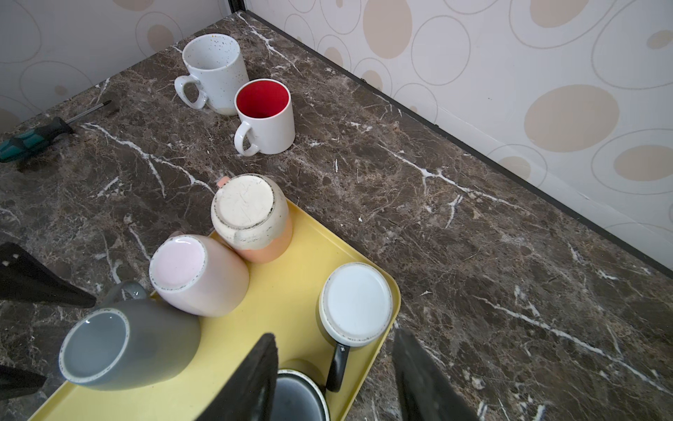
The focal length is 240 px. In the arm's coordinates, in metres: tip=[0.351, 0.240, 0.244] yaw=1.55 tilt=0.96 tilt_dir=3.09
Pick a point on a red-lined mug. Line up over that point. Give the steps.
Red-lined mug: at (263, 101)
Spot straight below the gripper: (324, 343)
Gap right in the picture: about -0.112 m
Gap up in the picture: about 0.341 m
Picture right, in the arm's axes = (cos(yaw), sin(yaw)) = (cos(1.55), sin(1.55)) = (0.021, 1.000)
Picture up, in the arm's axes = (-sin(yaw), cos(yaw)) = (-1.000, 0.021)
Move = gap right * picture right + gap up * picture up = -0.112 * (0.021, 1.000) + 0.341 * (-1.000, 0.021) = (-0.343, -0.105) m
Target = tip + move = (0.351, 0.240) + (-0.343, -0.105) = (0.008, 0.135) m
Length of the move = sqrt((-0.343)^2 + (-0.105)^2) = 0.359 m
Lined up already (within 0.02 m)? 0.359 >= 0.02, so no
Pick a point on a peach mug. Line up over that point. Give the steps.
Peach mug: at (251, 218)
Spot straight below the gripper: (324, 343)
Gap right in the picture: about -0.085 m
Gap up in the picture: about 0.115 m
Picture right, in the arm's axes = (cos(yaw), sin(yaw)) = (cos(1.55), sin(1.55)) = (0.021, 1.000)
Picture up, in the arm's axes = (-sin(yaw), cos(yaw)) = (-1.000, 0.021)
Move = gap right * picture right + gap up * picture up = -0.085 * (0.021, 1.000) + 0.115 * (-1.000, 0.021) = (-0.117, -0.083) m
Target = tip + move = (0.351, 0.240) + (-0.117, -0.083) = (0.234, 0.157) m
Length of the move = sqrt((-0.117)^2 + (-0.083)^2) = 0.143 m
Lined up already (within 0.02 m)? 0.143 >= 0.02, so no
